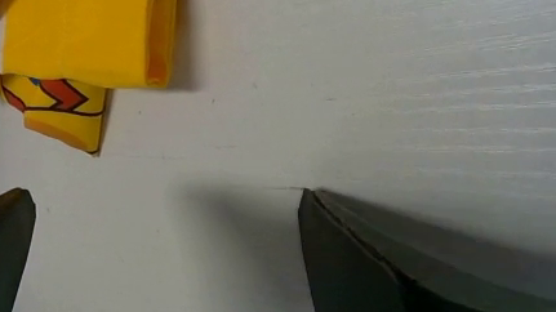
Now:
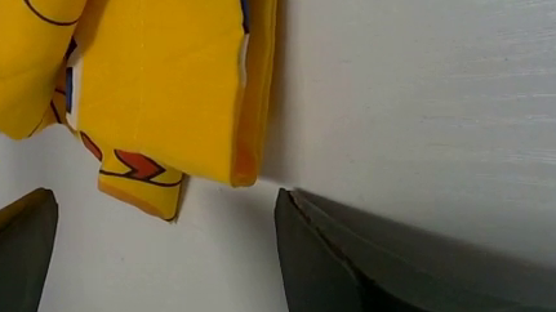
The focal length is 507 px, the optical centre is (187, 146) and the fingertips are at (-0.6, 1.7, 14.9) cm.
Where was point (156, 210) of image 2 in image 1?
[80, 143]
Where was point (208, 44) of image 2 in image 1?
out of view
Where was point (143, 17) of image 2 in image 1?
out of view
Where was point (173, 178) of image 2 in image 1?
[95, 107]
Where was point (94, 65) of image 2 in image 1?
[20, 9]
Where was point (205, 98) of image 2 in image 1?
[124, 13]
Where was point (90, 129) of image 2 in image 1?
[17, 67]
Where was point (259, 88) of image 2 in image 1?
[167, 1]
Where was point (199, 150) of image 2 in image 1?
[116, 60]
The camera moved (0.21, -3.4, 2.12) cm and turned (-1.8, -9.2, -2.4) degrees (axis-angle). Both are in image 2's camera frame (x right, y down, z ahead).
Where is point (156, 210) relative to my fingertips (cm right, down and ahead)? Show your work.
Same point in image 1: (80, 143)
Lens distortion: small
Without the rotation = (80, 143) rotated by (1.8, 9.2, 2.4) degrees = (163, 125)
Shift in y = 125 − 210 = -85 px
Pixels from centre = 125 − 146 = -21 px
Depth = (focal length × move down − pixels from centre × move ahead) ÷ shift = (507 × (-3.4) − (-21) × 2.12) ÷ (-85) = (-1723.8 − (-44.52)) ÷ (-85) = -1679.28 ÷ (-85) = 19.8 cm
Right of the camera = (x − centre x) × depth ÷ focal length = (156 − 187) × 19.8 ÷ 507 = -1.2 cm
Down from the camera = (y − centre y) × depth ÷ focal length = (210 − 146) × 19.8 ÷ 507 = 2.5 cm
From the fingertips = (right, down, depth) − fingertips = (-1.2, 2.5, 19.8) − (-0.6, 1.7, 14.9) = (-0.6, 0.8, 4.9) cm
Between the fingers? no
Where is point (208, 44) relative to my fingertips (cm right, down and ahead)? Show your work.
Same point in image 1: out of view, so can't triangulate
Depth by eye ≈ 13.3 cm
Right of the camera = (x − centre x) × depth ÷ focal length = (208 − 187) × 13.3 ÷ 507 = 0.6 cm
Down from the camera = (y − centre y) × depth ÷ focal length = (44 − 146) × 13.3 ÷ 507 = -2.7 cm
From the fingertips = (right, down, depth) − fingertips = (0.6, -2.7, 13.3) − (-0.6, 1.7, 14.9) = (1.2, -4.4, -1.6) cm
Between the fingers? no
